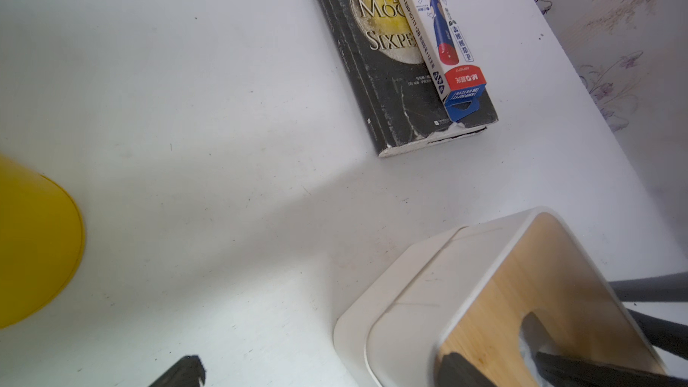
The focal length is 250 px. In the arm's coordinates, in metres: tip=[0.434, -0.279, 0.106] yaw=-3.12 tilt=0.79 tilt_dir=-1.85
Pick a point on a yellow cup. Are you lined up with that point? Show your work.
Yellow cup: pixel (23, 221)
Going straight down, the gripper lands at: (284, 333)
Gap right in the image ≈ -0.128 m
Gap up in the image ≈ 0.055 m
Image right, in the arm's axes = (cos(yaw), sin(yaw)) = (cos(-3.12), sin(-3.12)) = (-1.000, -0.022)
Image up, in the arm's axes = (-sin(yaw), cos(yaw)) = (0.022, -1.000)
Move = gap right · image right + gap up · image up = -0.128 · (-1.000, -0.022) + 0.055 · (0.022, -1.000) = (0.129, -0.052) m
Target = tip + move = (0.434, -0.279) + (0.129, -0.052) = (0.563, -0.331) m
Length of the move = √(0.129² + (-0.052)²) = 0.139 m
Lined up (within 0.02 m)? 0.139 ≥ 0.02, so no
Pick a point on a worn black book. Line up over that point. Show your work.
Worn black book: pixel (403, 108)
Going straight down, the gripper lands at: (284, 333)
Gap right in the image ≈ 0.103 m
Gap up in the image ≈ 0.185 m
Image right, in the arm's axes = (cos(yaw), sin(yaw)) = (cos(-3.12), sin(-3.12)) = (-1.000, -0.022)
Image up, in the arm's axes = (-sin(yaw), cos(yaw)) = (0.022, -1.000)
Move = gap right · image right + gap up · image up = 0.103 · (-1.000, -0.022) + 0.185 · (0.022, -1.000) = (-0.099, -0.187) m
Target = tip + move = (0.434, -0.279) + (-0.099, -0.187) = (0.335, -0.466) m
Length of the move = √((-0.099)² + (-0.187)²) = 0.212 m
Already lined up (within 0.02 m)? 0.212 ≥ 0.02, so no
